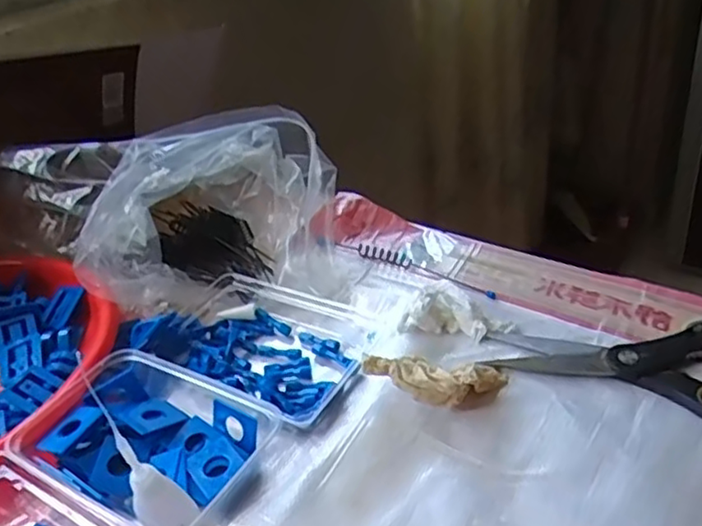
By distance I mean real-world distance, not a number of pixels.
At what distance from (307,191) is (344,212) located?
53 mm

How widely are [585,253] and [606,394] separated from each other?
159.0 cm

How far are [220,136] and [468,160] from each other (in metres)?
1.00

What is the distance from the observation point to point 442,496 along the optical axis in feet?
1.34

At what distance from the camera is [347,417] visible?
473 mm

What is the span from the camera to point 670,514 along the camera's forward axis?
14.82 inches

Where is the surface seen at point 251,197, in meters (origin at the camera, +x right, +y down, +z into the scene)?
(-0.098, -0.064, 0.644)

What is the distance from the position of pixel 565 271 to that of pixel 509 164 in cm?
103.2

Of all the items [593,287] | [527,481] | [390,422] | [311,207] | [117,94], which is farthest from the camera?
[117,94]

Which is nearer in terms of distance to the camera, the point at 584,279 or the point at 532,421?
the point at 532,421

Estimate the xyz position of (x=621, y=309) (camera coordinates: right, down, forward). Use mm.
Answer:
(221, 38, 535)

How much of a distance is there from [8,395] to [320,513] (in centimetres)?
27.9

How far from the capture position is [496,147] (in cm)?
154.7

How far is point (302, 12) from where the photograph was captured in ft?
4.33

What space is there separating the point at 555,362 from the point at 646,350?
66 millimetres

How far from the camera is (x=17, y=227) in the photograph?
680 mm

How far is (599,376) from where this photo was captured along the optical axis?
471 millimetres

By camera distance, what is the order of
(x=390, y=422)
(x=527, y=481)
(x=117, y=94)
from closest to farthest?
(x=527, y=481) → (x=390, y=422) → (x=117, y=94)

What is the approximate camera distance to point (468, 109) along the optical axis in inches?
57.54

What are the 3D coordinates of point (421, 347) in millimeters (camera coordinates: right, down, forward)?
(57, 68, 530)

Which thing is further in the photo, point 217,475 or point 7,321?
point 7,321

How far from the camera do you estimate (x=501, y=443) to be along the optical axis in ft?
1.43
